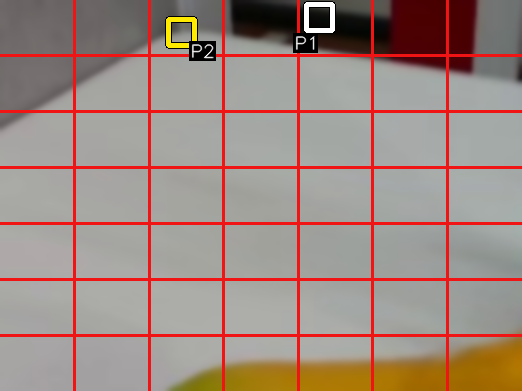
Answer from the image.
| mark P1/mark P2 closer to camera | mark P2 |
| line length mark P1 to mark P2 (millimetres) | 1795 |
